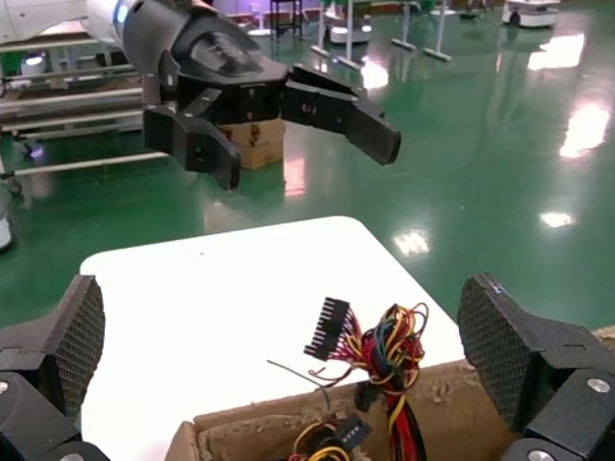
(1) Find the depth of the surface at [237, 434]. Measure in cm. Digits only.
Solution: 37.3
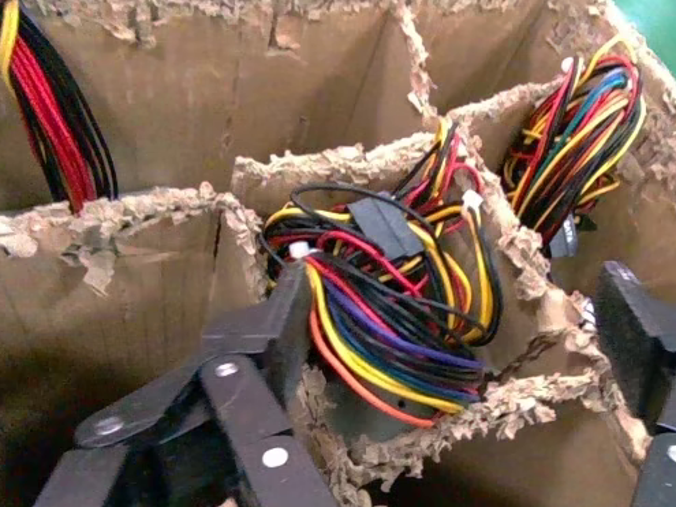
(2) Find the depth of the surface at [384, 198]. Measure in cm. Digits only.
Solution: 21.0
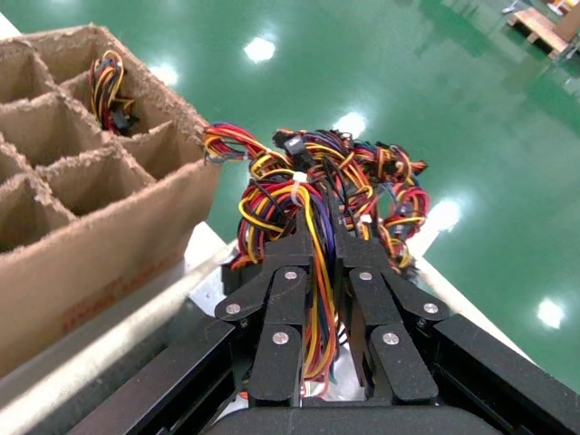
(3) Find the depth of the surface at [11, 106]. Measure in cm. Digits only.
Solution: 43.5
